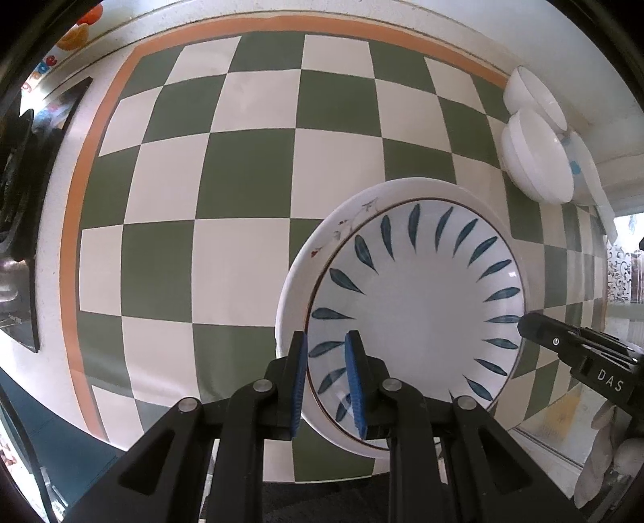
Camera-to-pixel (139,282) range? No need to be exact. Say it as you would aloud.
sixteen centimetres
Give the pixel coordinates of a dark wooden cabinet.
not found
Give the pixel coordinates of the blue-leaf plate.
(418,317)
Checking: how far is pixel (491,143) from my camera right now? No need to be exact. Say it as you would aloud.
twenty-one centimetres
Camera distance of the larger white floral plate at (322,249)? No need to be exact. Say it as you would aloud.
fourteen centimetres
